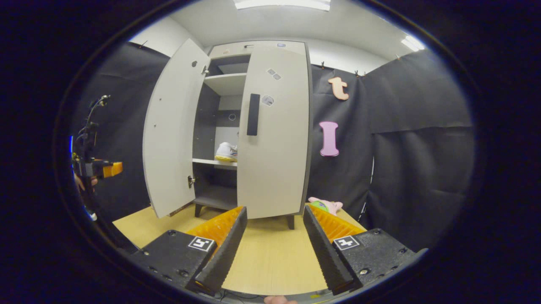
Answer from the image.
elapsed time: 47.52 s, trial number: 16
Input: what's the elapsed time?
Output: 47.52 s
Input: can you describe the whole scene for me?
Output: a pale two-door cabinet stands on a light wood surface with its left door open, showing shelves and a white shoe. dark fabric hangs around it, with a peach letter t and a pink letter-like shape on the right. two gripper fingers with orange pads reach in from the bottom, and another bit of robot gear is at the left edge.
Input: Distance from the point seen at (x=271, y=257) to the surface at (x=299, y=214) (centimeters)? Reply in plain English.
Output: 25.0cm or so.
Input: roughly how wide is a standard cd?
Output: about 12 cm across
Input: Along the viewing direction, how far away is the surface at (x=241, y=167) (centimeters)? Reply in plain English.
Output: Somewhere near 45.9cm.
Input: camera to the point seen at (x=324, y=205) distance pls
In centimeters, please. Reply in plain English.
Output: Depth: 66.3cm.
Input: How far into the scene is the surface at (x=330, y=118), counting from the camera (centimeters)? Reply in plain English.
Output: Around 98.3cm.
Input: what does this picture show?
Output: a fisheye view from a gripper with orange fingers, facing a pale cabinet with one door open and a white shoe on a shelf inside.
